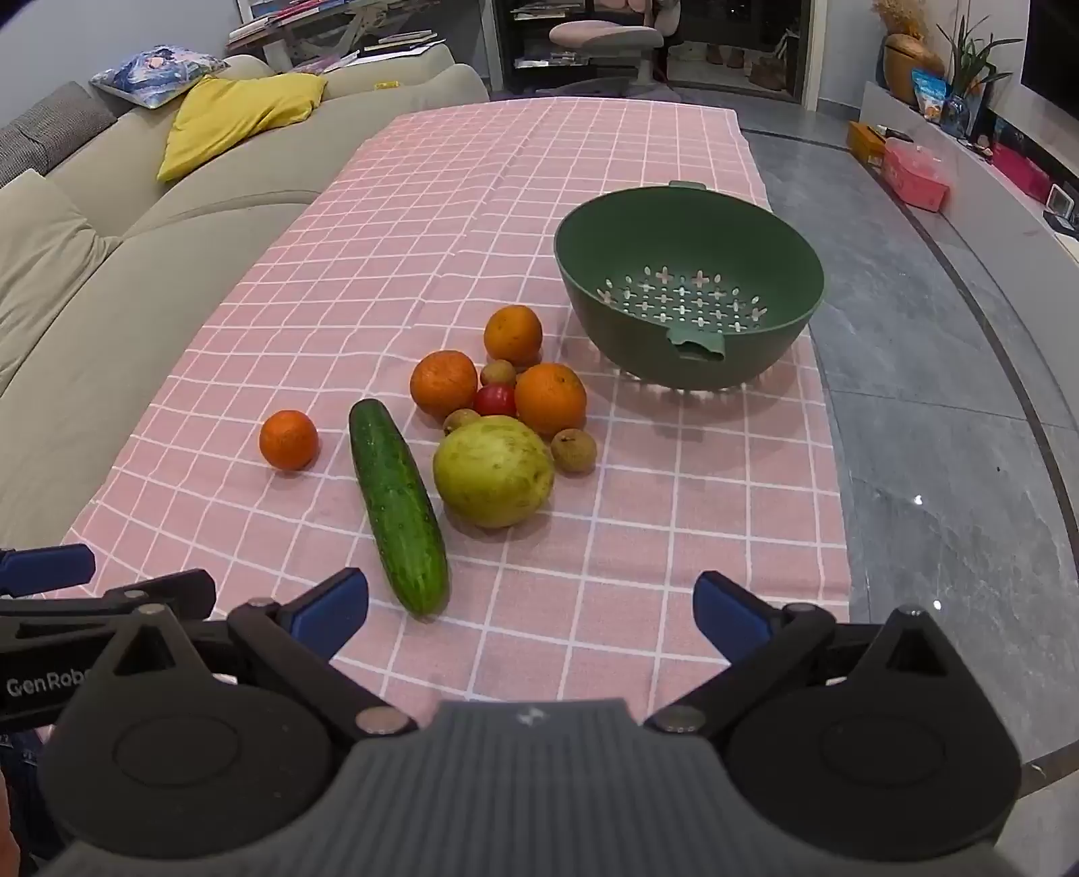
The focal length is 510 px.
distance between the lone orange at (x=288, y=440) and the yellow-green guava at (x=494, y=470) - 163 millimeters
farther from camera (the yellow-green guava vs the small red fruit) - The small red fruit
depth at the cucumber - 276 millimeters
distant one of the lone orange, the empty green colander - The empty green colander
